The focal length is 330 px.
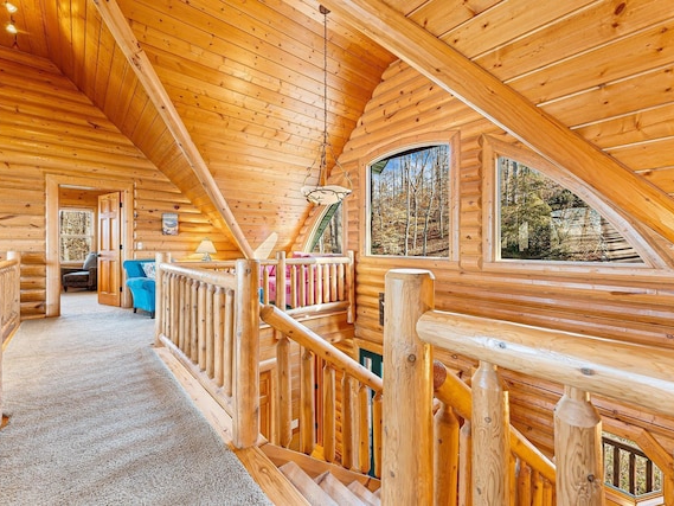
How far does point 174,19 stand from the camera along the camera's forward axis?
9.92ft

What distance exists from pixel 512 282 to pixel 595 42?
242cm

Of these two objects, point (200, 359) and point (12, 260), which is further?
point (12, 260)

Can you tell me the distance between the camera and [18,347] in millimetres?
3285

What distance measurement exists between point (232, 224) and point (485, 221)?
3.59 metres

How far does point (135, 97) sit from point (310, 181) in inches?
100

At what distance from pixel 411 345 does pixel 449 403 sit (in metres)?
0.37

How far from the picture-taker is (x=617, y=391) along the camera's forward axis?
492mm

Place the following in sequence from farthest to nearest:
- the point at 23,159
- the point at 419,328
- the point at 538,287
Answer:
the point at 23,159 > the point at 538,287 > the point at 419,328

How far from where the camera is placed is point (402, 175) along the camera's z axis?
15.4ft

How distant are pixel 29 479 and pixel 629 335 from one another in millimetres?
4132

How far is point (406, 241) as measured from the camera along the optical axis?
463cm

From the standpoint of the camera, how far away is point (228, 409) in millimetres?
1914

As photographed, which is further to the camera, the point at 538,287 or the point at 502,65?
the point at 538,287

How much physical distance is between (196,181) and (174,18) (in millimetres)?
2305

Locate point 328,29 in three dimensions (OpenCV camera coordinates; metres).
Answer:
(-0.08, -2.41, 3.56)

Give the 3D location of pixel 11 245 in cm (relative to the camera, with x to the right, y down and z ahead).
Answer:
(-437, -10, 452)

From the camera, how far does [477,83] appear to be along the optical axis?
1.90m

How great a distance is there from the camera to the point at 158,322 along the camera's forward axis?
132 inches

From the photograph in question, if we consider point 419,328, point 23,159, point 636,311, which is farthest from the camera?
point 23,159

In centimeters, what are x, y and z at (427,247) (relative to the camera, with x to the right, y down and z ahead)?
(121, -8, 442)

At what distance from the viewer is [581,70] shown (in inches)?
64.6

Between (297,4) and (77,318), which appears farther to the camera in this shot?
(77,318)
